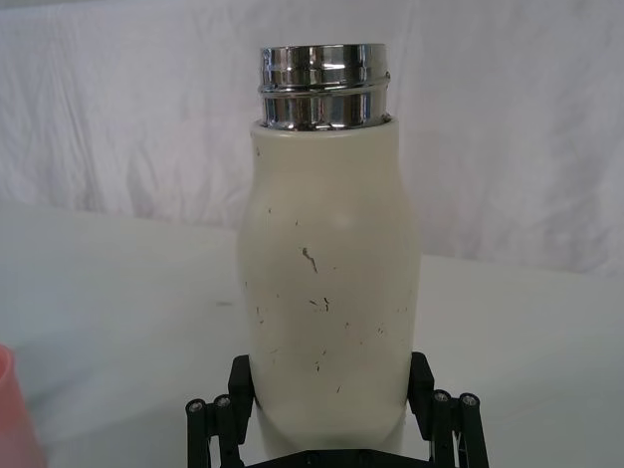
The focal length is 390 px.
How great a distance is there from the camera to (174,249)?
519mm

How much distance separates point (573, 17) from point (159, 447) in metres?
0.526

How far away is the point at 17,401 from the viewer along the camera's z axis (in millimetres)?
206

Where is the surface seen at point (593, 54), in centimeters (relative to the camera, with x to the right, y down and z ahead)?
(28.7, -18.3, 39.7)

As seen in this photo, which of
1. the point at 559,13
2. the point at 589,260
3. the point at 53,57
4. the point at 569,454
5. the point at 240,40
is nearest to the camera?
the point at 569,454

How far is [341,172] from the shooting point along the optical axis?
0.364 ft

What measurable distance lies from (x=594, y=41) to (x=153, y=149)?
1.962ft

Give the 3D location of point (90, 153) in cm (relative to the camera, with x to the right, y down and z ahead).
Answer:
(-38.9, -14.1, 68.7)

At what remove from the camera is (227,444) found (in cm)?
13.8

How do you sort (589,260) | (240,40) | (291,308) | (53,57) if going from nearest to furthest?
(291,308)
(589,260)
(240,40)
(53,57)

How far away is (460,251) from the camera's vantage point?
1.696 feet

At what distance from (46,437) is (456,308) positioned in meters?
0.343

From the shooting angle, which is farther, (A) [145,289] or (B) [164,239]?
(B) [164,239]

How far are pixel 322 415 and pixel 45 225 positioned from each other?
643 mm

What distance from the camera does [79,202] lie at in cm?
74.3

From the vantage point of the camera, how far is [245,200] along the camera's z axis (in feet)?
2.028

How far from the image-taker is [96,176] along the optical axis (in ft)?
2.307

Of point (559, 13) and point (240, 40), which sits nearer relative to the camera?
point (559, 13)

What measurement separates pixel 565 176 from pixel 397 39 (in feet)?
0.818

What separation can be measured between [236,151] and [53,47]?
352mm

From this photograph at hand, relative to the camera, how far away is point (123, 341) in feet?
1.147

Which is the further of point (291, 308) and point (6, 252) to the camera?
point (6, 252)

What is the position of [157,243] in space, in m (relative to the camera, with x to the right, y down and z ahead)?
(-0.212, 0.013, 0.538)
